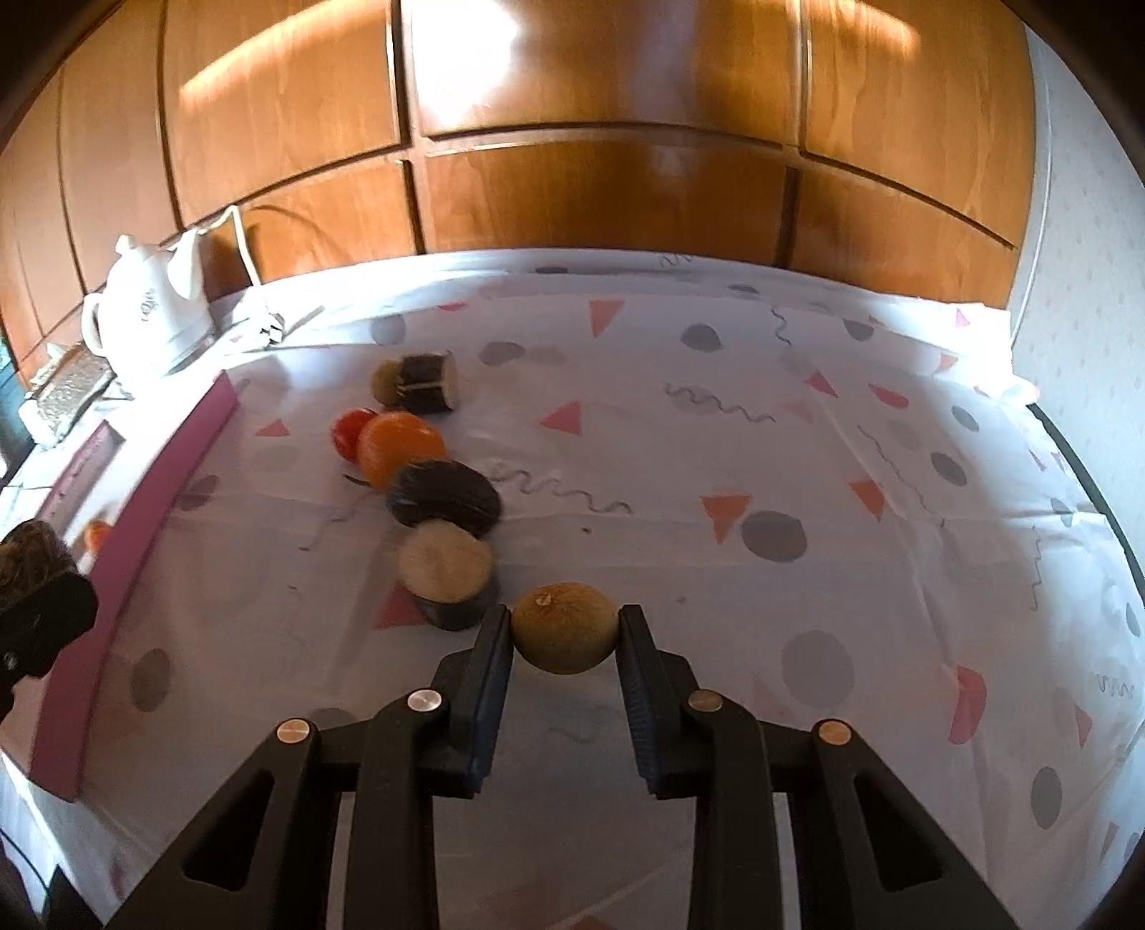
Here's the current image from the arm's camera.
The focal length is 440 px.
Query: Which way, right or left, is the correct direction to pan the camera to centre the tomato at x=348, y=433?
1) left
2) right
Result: 1
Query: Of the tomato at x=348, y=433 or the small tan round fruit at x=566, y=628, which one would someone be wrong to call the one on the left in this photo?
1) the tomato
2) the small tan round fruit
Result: 2
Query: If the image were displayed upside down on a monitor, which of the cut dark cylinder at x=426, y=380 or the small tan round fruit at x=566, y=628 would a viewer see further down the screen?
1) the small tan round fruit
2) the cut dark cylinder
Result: 2
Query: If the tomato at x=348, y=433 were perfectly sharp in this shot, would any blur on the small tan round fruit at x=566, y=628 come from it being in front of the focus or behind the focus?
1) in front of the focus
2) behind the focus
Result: 1
